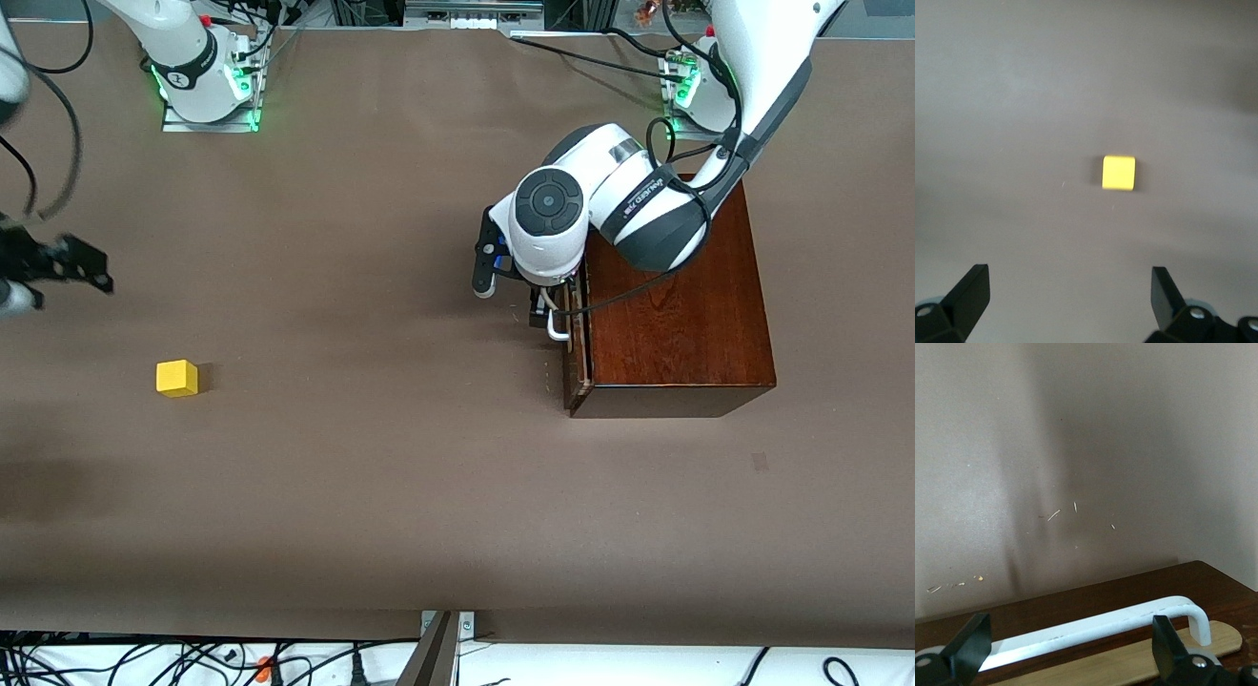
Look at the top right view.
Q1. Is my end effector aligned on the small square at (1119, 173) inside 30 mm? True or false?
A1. False.

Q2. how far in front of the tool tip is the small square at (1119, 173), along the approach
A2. About 28.0 cm.

